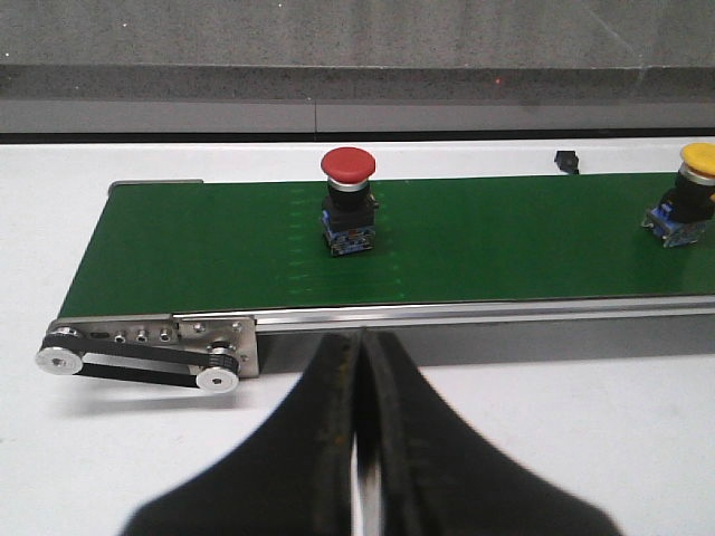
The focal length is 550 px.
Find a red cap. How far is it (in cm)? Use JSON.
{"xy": [349, 164], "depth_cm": 37.5}
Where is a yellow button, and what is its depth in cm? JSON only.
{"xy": [698, 155], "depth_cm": 39.4}
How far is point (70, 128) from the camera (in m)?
0.640
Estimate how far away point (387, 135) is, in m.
0.672
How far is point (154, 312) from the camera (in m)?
0.364
